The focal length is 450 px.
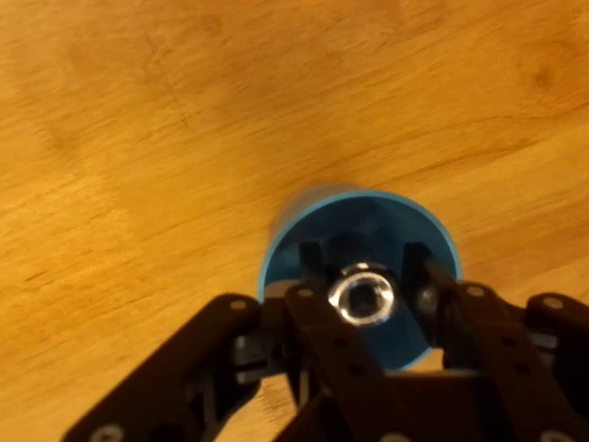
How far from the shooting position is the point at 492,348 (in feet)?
0.314

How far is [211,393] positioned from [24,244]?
18.6cm

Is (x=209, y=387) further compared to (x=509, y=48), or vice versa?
(x=509, y=48)

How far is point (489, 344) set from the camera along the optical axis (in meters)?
0.097

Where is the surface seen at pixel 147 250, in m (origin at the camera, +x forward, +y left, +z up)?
(0.244, 0.080, -0.016)

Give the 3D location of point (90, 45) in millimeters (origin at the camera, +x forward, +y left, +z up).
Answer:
(219, 100, 86)

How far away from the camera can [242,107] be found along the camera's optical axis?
0.762 ft

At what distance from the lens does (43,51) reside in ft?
0.712

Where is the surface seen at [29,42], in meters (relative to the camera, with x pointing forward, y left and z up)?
(0.216, 0.128, 0.086)

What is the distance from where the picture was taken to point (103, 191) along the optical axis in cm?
23.5

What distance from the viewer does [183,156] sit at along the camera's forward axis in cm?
23.5

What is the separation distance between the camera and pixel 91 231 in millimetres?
239

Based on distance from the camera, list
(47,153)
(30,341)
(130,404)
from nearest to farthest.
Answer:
(130,404)
(47,153)
(30,341)

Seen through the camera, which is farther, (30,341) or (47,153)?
(30,341)

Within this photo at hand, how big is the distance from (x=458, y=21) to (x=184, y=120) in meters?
0.149

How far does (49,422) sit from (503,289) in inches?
11.11

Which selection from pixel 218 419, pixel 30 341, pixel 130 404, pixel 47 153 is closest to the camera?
pixel 130 404

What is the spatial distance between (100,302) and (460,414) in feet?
0.706

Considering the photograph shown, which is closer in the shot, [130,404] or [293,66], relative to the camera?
[130,404]

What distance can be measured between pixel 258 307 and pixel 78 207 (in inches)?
6.16

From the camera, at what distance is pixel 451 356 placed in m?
0.131

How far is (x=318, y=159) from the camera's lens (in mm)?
242
